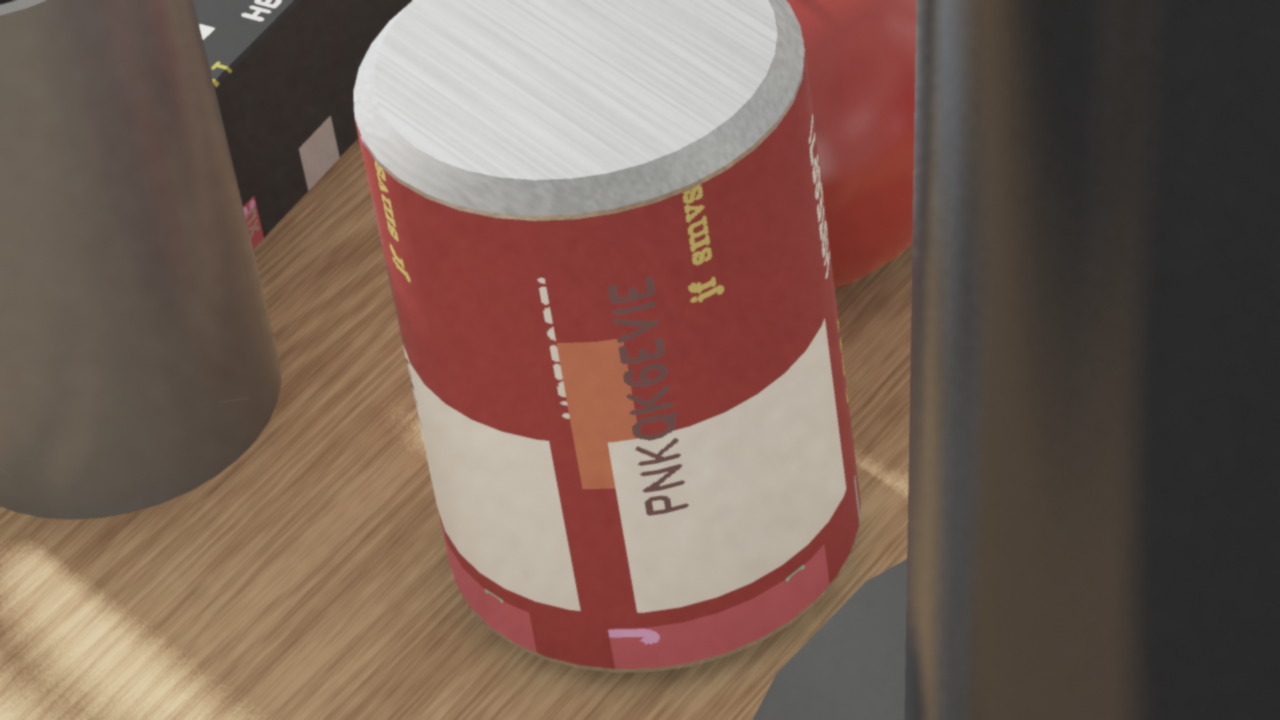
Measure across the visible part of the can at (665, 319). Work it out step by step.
Actual size ~ 7.3 cm
Edges: (405, 352), (835, 299)
Size in pixels = sqrt((835 - 405)**2 + (352 - 299)**2) = 433 px
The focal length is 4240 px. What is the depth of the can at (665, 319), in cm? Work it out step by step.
Distance = focal length * actual size / size in pixels = 4240 * 7.3 / 433 = 71.5 cm
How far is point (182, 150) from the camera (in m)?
0.747
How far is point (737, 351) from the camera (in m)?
0.689
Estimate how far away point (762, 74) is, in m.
0.676
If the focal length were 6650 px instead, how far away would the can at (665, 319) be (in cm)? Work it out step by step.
Distance = focal length * actual size / size in pixels = 6650 * 7.3 / 433 = 112.1 cm
